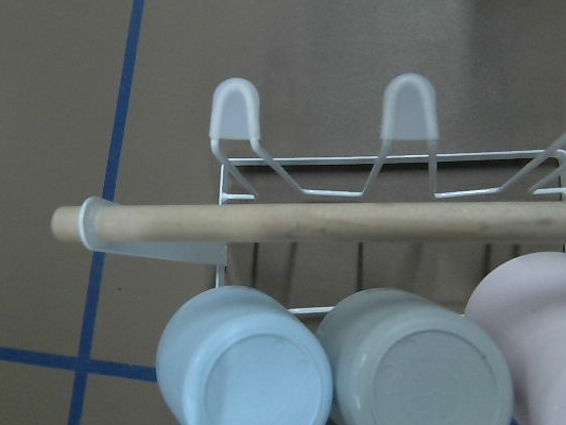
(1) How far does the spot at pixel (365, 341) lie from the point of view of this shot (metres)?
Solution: 0.170
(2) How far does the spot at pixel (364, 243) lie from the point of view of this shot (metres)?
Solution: 0.331
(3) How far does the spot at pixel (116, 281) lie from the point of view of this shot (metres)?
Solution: 0.363
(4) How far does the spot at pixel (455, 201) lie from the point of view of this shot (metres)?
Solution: 0.324
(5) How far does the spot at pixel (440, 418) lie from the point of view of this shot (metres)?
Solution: 0.161
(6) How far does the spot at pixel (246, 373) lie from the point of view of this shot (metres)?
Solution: 0.177
